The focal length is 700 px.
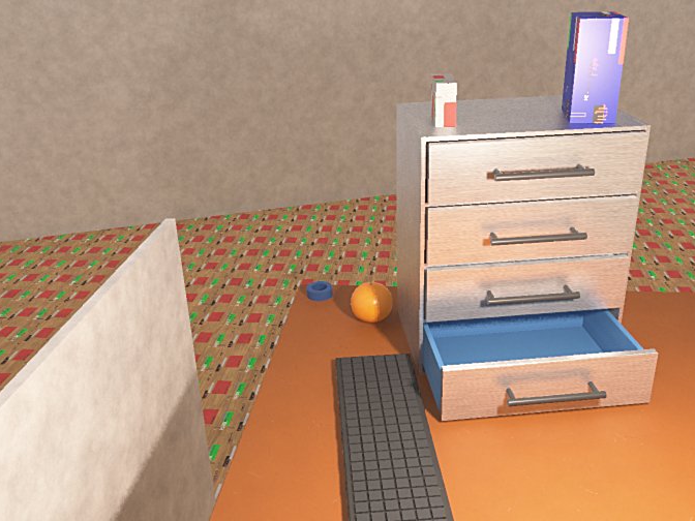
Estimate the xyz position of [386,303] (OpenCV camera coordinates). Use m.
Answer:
(0.073, 0.081, 1.315)

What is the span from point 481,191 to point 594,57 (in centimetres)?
25.3

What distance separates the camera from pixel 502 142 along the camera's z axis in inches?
39.83

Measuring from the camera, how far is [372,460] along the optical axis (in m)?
0.967

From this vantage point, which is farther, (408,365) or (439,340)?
(439,340)

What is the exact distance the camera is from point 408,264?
3.986 ft

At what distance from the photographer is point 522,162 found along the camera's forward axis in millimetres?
1028

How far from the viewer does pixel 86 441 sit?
111.8 cm

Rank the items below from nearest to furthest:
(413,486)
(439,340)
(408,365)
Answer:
(413,486), (408,365), (439,340)

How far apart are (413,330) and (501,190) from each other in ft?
0.990

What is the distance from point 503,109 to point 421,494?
63.4 centimetres

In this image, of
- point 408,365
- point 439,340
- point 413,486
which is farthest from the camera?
point 439,340

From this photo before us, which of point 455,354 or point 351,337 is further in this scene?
point 351,337

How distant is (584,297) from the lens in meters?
1.133

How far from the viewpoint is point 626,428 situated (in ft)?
3.392

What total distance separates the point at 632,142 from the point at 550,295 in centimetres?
25.9

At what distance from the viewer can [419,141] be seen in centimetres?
103.0

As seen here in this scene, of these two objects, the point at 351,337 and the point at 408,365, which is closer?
the point at 408,365

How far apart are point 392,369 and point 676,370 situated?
18.79 inches

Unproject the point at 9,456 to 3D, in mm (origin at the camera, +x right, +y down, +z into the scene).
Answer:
(-437, 254, 914)

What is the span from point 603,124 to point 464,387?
17.54 inches

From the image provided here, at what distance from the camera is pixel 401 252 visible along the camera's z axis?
1.278 m

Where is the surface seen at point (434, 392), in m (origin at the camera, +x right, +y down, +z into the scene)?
(0.139, 0.208, 1.104)
